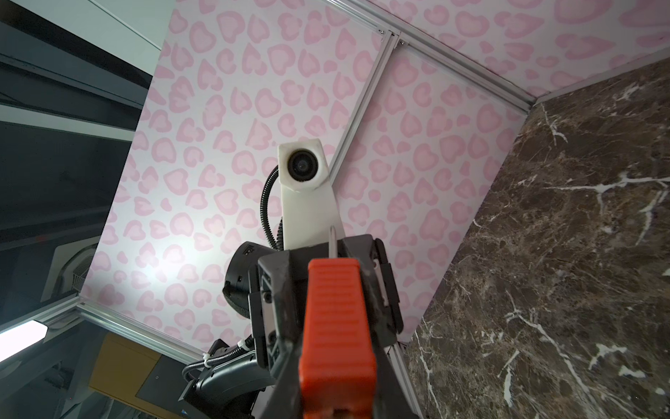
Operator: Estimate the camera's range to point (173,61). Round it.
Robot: Its depth is about 0.65 m.
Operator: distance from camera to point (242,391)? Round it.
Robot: Estimated at 0.33 m.
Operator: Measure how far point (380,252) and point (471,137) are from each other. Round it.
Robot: Around 0.63 m, point to point.
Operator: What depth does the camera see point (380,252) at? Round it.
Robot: It's about 0.19 m away.
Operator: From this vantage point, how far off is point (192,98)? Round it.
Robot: Approximately 0.66 m.
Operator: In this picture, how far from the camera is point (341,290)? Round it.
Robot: Close to 0.09 m.
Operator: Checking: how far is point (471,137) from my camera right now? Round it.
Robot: Close to 0.67 m.
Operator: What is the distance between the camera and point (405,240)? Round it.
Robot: Somewhere near 0.71 m.
